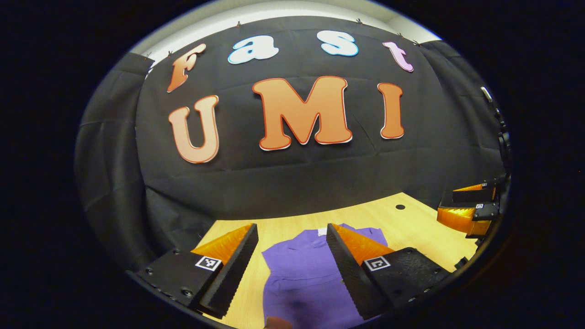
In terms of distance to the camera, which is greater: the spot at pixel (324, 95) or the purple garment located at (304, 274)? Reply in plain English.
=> the spot at pixel (324, 95)
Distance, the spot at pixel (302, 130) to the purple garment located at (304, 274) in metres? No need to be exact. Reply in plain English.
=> About 0.57 meters, straight-line.
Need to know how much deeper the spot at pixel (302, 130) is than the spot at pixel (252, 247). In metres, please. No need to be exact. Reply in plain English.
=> My estimate is 0.43 meters.
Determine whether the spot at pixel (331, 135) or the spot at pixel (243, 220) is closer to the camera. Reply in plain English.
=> The spot at pixel (331, 135) is closest.
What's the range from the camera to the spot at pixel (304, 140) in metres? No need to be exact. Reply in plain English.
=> That's 0.56 meters.
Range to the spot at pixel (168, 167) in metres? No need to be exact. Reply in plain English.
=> Roughly 0.62 meters from the viewpoint.
